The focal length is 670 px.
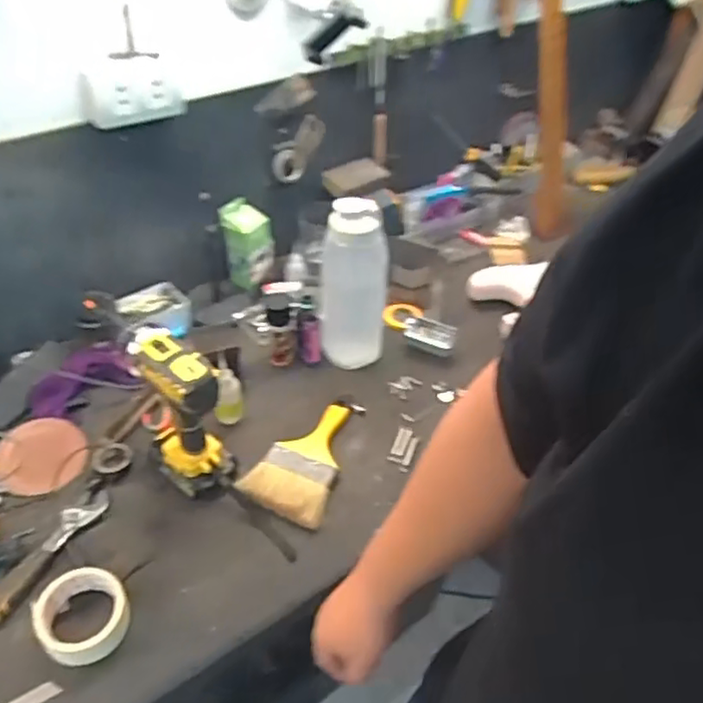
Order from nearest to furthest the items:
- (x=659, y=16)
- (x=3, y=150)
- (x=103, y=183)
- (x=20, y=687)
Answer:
(x=20, y=687) < (x=3, y=150) < (x=103, y=183) < (x=659, y=16)

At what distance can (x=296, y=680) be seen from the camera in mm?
1118

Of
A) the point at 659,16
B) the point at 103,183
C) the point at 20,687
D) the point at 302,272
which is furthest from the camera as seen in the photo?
the point at 659,16

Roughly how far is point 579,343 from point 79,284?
38.91 inches

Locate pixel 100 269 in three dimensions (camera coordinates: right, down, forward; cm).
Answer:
(-40.9, -13.4, 108.2)

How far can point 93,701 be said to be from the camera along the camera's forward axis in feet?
2.20

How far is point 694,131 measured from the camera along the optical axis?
255mm

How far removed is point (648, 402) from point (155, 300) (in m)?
0.96

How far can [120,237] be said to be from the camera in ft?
3.47

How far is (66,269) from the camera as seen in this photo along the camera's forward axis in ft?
3.49

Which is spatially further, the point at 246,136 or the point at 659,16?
the point at 659,16

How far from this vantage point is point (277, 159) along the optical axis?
1.14 metres

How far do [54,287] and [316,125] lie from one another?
0.51m

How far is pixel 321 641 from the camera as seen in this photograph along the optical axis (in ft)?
2.20

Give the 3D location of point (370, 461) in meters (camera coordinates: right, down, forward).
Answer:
(0.026, 0.153, 0.919)

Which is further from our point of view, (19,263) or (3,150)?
(19,263)

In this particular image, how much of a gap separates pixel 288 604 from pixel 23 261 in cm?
66.5

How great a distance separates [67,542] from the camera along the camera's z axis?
796 mm

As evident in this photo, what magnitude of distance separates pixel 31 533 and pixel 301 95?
788mm

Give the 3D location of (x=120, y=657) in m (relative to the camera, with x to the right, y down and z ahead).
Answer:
(-0.249, 0.330, 0.706)

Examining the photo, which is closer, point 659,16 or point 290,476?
point 290,476

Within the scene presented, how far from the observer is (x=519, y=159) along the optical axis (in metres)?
1.44

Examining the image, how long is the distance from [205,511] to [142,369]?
20.7cm
